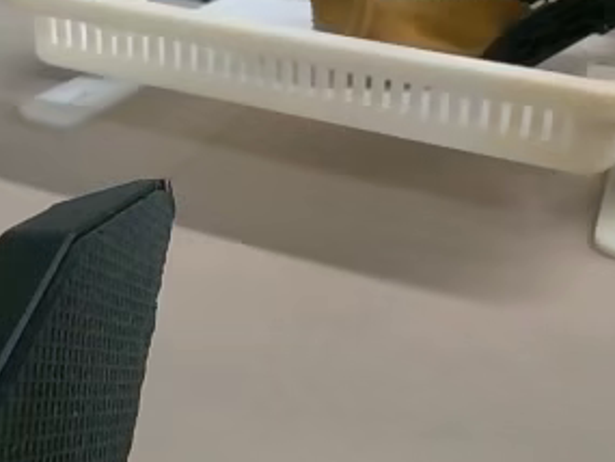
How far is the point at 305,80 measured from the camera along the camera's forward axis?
39.2 centimetres

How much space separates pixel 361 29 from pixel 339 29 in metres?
0.012

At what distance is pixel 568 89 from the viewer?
0.337m

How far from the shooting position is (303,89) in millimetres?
396

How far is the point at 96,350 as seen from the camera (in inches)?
3.16

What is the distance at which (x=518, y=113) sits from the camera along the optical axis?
0.353 meters

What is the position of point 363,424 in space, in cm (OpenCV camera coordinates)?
(2.0, 6.8, 30.6)

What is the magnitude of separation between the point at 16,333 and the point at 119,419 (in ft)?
0.075

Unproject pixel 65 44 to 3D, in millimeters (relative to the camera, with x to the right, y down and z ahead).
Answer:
(-126, -98, 449)

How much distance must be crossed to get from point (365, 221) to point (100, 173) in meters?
0.152

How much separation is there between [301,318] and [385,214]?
0.098 metres

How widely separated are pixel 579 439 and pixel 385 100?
16.7 cm

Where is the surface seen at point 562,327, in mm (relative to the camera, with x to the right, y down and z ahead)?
(109, 41, 359)

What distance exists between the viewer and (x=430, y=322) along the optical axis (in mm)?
361

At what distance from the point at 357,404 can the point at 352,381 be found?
1.4 centimetres

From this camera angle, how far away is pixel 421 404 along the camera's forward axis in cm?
31.5

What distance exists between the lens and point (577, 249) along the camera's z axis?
409 mm

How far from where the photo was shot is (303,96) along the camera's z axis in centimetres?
40.0
